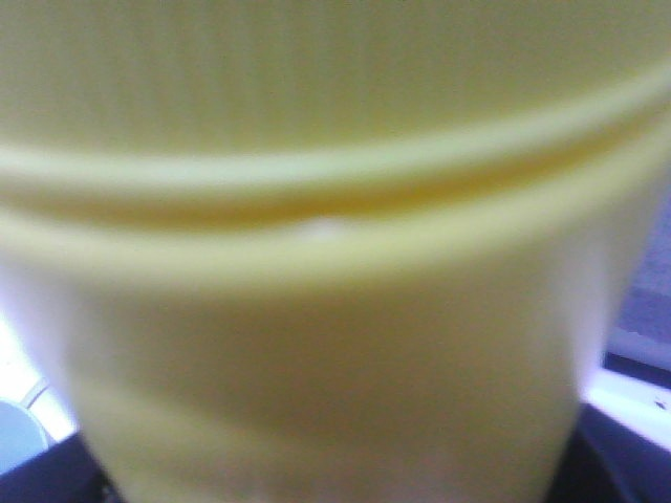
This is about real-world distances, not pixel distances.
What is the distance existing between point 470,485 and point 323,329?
6.22 inches

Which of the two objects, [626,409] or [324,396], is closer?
[324,396]

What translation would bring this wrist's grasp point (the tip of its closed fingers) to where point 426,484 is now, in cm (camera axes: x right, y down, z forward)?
(0.9, -0.2, -5.3)

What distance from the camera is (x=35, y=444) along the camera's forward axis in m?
0.196

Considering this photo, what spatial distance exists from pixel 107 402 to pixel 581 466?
0.465ft

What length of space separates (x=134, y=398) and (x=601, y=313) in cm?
31.9

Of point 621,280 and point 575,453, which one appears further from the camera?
point 621,280

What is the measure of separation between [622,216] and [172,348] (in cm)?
31.7

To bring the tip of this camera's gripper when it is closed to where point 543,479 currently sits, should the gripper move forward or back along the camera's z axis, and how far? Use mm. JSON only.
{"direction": "back", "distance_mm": 52}

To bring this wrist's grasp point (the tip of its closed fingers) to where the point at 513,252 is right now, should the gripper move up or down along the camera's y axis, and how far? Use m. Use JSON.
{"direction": "up", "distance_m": 0.025}

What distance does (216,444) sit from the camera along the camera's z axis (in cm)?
7.5

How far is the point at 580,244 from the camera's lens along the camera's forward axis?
0.340 meters

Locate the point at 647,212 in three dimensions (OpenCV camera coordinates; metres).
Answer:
(0.230, -0.020, 0.380)

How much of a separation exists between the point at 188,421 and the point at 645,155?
0.379m

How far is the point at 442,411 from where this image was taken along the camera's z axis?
83 mm

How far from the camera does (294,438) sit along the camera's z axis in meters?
0.089

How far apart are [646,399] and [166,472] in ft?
1.079

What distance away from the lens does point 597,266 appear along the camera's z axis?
356mm

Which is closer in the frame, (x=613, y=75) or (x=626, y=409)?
(x=626, y=409)

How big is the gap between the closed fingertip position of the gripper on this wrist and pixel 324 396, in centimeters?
6.5

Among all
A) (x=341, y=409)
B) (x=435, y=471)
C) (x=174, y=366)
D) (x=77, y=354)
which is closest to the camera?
(x=435, y=471)

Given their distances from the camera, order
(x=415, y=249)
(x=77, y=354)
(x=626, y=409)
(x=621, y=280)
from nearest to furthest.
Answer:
(x=77, y=354) < (x=415, y=249) < (x=626, y=409) < (x=621, y=280)

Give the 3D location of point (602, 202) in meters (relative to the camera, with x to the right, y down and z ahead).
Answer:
(0.187, -0.026, 0.361)

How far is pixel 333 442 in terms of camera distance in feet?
0.524

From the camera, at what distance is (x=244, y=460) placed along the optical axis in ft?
0.232

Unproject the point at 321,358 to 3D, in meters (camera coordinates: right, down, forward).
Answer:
(-0.004, 0.047, 0.201)

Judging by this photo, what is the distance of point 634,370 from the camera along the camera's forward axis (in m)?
0.344
